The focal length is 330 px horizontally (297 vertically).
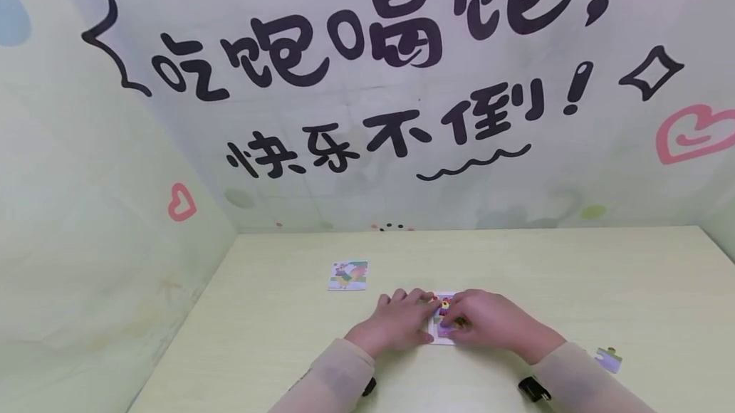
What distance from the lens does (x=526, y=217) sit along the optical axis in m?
0.676

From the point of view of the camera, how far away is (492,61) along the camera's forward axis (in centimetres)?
45.4

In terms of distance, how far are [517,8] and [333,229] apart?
21.84 inches

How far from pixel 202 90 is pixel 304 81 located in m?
0.171

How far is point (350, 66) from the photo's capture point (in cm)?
47.8

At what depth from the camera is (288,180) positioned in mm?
668

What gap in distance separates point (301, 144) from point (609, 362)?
1.976 feet

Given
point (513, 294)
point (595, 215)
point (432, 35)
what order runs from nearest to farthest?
point (432, 35) < point (513, 294) < point (595, 215)

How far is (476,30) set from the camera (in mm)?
423

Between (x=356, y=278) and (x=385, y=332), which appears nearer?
(x=385, y=332)

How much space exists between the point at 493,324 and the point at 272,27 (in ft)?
1.767

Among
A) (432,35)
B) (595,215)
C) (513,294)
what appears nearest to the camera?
(432,35)

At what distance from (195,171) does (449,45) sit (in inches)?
20.62

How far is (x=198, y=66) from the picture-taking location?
20.04 inches

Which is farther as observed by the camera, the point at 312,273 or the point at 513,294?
the point at 312,273

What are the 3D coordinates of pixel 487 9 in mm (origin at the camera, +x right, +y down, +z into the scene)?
(145, -265, 406)

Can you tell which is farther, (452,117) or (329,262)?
(329,262)

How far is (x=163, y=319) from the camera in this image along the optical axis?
0.591 m

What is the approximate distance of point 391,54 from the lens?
1.512 feet

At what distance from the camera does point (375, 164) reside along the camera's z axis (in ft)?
1.998

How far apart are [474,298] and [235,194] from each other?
0.539 metres

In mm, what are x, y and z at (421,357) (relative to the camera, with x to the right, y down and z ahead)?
(84, 259, 507)

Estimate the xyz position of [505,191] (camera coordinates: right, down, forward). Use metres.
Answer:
(0.267, -0.031, 0.637)
